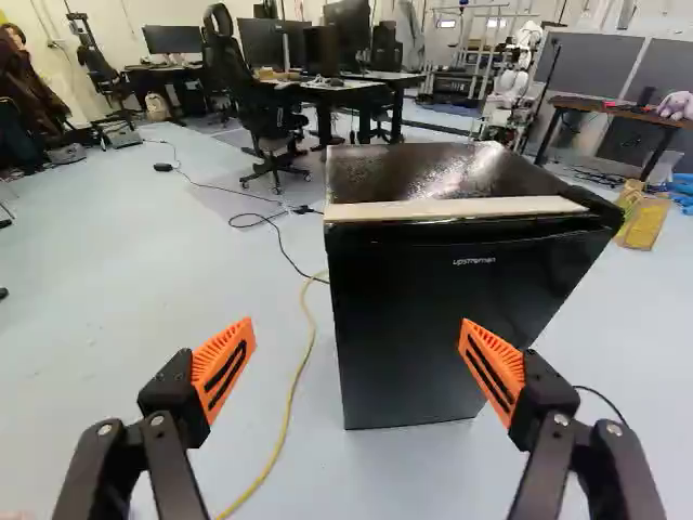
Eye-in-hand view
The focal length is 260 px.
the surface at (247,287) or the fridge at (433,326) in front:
fridge at (433,326)
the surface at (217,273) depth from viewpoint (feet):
4.9
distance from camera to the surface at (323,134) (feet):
11.2
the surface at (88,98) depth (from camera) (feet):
13.1
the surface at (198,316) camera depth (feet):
4.1
